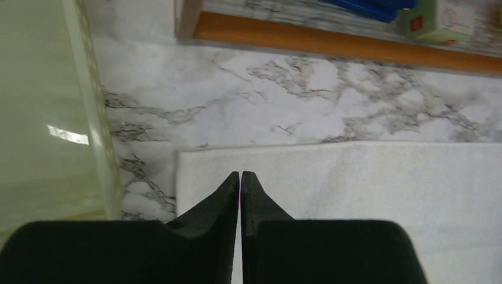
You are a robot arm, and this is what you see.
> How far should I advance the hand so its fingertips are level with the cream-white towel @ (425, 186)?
Around 3.3 inches forward.
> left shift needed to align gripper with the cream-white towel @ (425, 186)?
no
